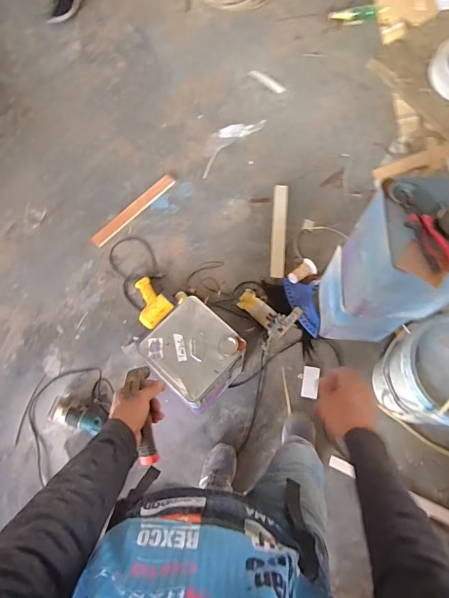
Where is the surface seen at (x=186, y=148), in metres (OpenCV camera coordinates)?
(-0.166, -0.652, 1.687)

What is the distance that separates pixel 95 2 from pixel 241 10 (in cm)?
71.2

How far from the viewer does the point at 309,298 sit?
1.442 metres

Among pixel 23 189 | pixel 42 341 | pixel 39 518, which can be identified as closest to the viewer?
pixel 39 518

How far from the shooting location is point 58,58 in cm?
175.8

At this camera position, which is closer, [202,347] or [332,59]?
[202,347]

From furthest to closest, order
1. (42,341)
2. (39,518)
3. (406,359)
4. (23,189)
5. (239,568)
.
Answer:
(23,189) → (42,341) → (406,359) → (39,518) → (239,568)

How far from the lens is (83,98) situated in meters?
1.705

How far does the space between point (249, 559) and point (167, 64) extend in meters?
1.970

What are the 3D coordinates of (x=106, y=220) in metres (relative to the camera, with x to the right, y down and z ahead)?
(-0.484, -0.322, 1.601)

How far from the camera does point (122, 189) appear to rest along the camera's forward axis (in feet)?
5.355

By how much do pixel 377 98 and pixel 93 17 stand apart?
136.5cm

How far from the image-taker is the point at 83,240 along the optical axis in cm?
157.4

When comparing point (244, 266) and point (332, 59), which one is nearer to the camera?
point (244, 266)

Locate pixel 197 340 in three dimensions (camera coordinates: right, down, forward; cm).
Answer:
(-7.8, 11.8, 110.6)

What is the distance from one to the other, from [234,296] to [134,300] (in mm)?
379

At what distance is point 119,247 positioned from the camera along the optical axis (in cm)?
157.9

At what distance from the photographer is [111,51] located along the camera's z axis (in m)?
1.802

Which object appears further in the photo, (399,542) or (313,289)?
(313,289)

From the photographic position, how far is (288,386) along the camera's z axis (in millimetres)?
1377

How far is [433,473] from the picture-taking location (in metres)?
1.255

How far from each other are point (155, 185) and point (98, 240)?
13.12 inches

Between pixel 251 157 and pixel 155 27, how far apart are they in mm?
829
